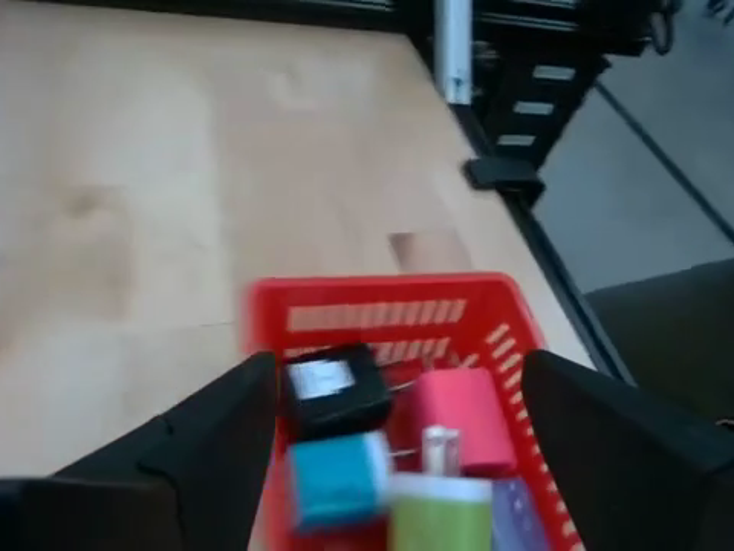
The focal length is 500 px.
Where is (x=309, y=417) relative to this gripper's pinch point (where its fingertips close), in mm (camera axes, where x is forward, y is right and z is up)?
(63, -27, -29)

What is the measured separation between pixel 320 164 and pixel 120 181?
0.120 metres

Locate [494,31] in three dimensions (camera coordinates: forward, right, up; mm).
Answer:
(485, 124, 237)

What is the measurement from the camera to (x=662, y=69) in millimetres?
2645

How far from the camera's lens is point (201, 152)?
0.302 m

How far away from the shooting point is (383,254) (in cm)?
28.3

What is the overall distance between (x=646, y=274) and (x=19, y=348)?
1723 millimetres

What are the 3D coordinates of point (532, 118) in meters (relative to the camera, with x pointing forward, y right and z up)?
(0.566, 0.187, 0.177)

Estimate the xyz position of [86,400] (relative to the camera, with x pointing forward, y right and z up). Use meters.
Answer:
(0.197, -0.114, -0.051)

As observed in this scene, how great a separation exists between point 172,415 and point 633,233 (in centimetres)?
188.7

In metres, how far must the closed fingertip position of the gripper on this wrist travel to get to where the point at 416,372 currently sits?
0.130

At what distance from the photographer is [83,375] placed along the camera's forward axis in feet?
0.664

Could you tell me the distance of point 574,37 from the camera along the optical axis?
1.661ft

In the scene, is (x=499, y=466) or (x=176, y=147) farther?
(x=176, y=147)

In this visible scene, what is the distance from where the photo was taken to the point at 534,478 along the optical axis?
0.184 meters

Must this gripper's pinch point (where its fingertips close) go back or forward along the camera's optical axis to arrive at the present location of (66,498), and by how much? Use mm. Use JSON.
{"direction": "back", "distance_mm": 69}

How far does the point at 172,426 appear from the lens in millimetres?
70

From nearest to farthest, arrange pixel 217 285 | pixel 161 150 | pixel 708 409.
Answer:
pixel 217 285
pixel 161 150
pixel 708 409

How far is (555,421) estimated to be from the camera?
0.092 metres

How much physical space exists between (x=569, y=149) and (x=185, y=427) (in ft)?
6.948

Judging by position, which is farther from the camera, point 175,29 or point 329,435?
point 175,29

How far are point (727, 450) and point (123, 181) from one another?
288 mm

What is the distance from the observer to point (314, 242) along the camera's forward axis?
27.7 centimetres

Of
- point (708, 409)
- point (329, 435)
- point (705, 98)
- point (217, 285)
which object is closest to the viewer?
point (329, 435)

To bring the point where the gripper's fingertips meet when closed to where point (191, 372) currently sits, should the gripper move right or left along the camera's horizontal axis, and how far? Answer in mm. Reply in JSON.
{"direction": "left", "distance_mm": 84}

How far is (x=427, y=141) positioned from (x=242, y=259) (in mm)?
176
